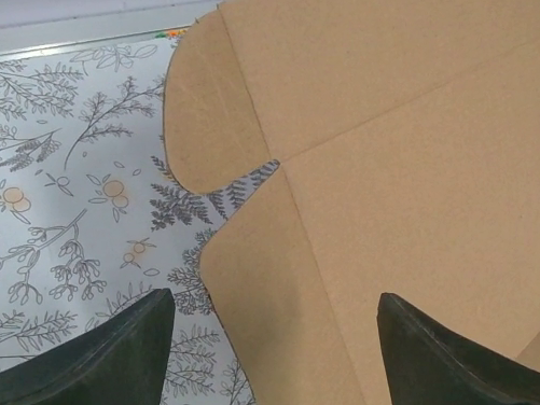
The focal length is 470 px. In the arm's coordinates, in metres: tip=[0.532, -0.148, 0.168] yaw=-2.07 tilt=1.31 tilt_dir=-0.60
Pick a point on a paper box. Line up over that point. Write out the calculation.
Paper box: at (465, 150)
Where the gripper would land: (253, 319)
Error right in the image ≈ 0.114 m
Error up in the image ≈ 0.102 m
Image right, in the arm's axes = (cos(yaw), sin(yaw)) = (cos(-2.07), sin(-2.07)) = (-0.479, -0.878)
Image up, in the arm's axes = (-sin(yaw), cos(yaw)) = (0.878, -0.479)
Move = error right · image right + error up · image up = 0.114 · (-0.479, -0.878) + 0.102 · (0.878, -0.479) = (0.035, -0.149) m
Target = tip + move = (0.532, -0.148) + (0.035, -0.149) = (0.567, -0.297) m
Distance to move = √(0.035² + (-0.149)²) = 0.153 m
Lined up already (within 0.02 m)? 0.153 ≥ 0.02, so no
